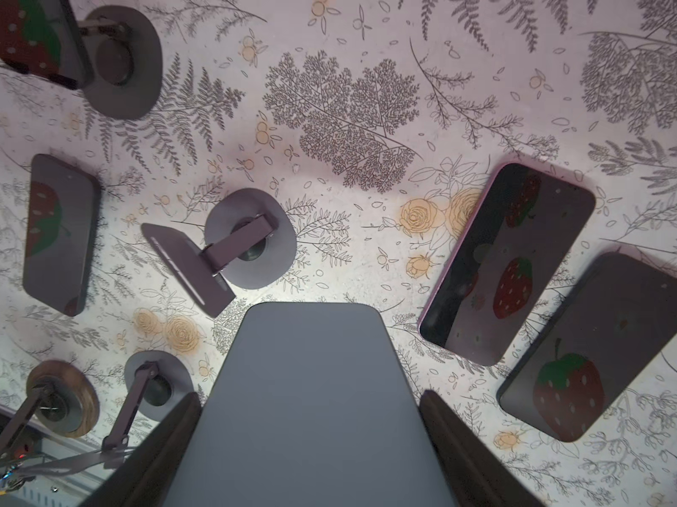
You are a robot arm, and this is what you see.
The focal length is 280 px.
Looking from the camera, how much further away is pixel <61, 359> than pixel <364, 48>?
By about 3.3 in.

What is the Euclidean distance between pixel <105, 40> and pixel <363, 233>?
10.5 in or so.

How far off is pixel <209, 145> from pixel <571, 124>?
11.0 in

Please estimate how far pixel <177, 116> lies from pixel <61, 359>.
The distance is about 11.7 in.

